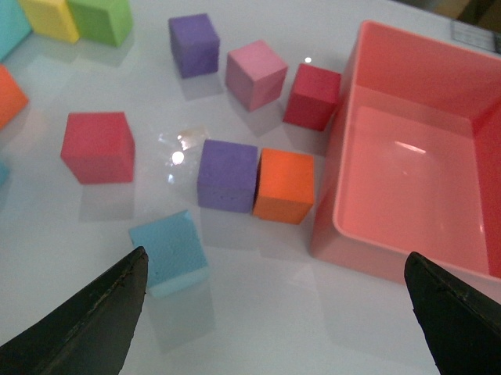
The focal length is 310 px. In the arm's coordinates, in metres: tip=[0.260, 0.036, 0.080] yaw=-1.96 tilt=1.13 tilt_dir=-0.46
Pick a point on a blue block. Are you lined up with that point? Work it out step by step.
Blue block: pixel (178, 265)
Going straight down, the gripper lands at: (218, 354)
Offset right in the image ≈ -0.045 m
Offset up in the image ≈ 0.062 m
Image right, in the arm's axes = (cos(yaw), sin(yaw)) = (cos(-1.96), sin(-1.96)) = (-0.379, -0.925)
Image up, in the arm's axes = (-sin(yaw), cos(yaw)) = (0.925, -0.379)
Move = offset right × image right + offset up × image up = -0.045 × (-0.379, -0.925) + 0.062 × (0.925, -0.379) = (0.074, 0.018) m
New position = tip + move = (0.260, 0.036) + (0.074, 0.018) = (0.334, 0.054) m
Length of the move = √(0.074² + 0.018²) = 0.076 m
Lined up (within 0.02 m)? 0.076 ≥ 0.02, so no
